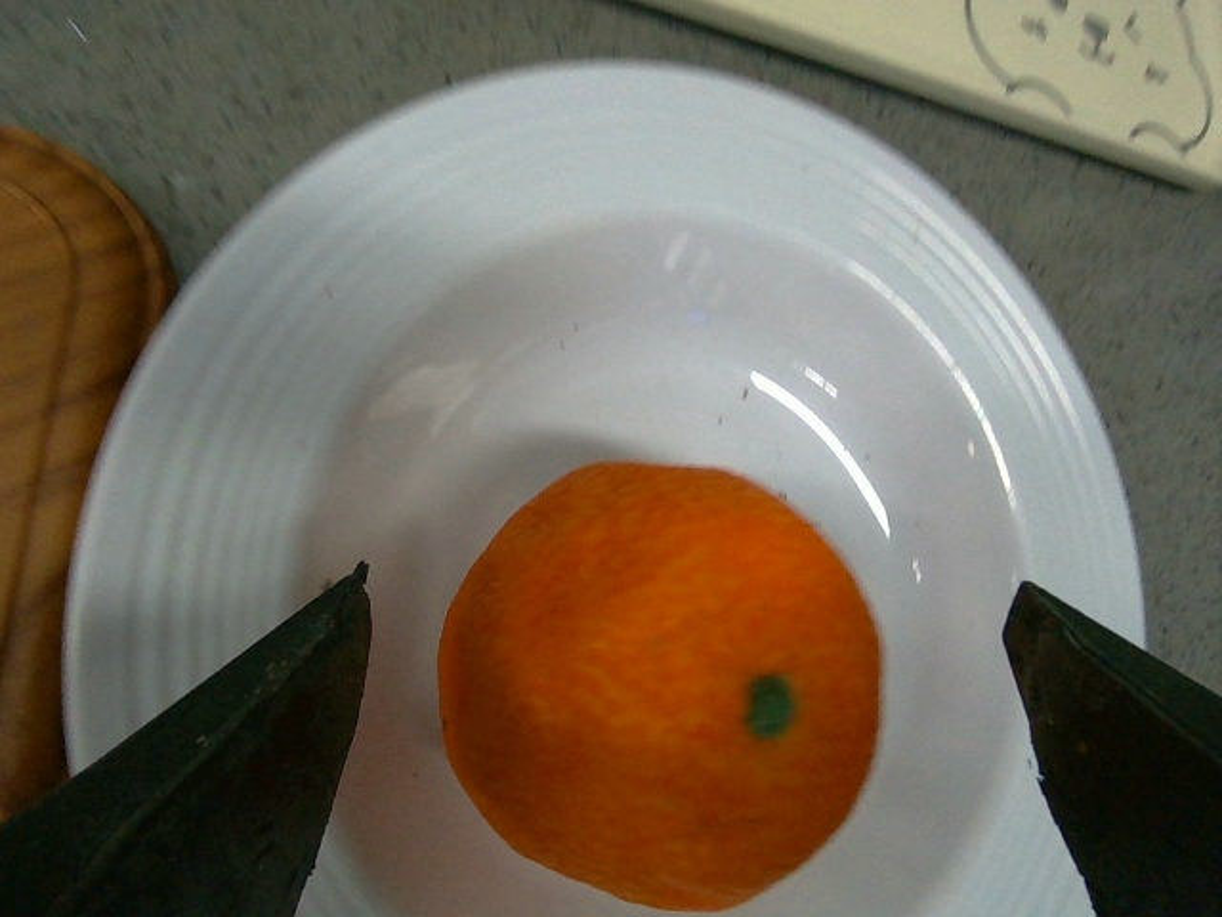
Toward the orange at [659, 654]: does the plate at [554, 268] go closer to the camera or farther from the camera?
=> closer
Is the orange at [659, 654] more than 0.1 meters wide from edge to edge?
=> no
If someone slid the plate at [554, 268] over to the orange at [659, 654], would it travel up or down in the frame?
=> down
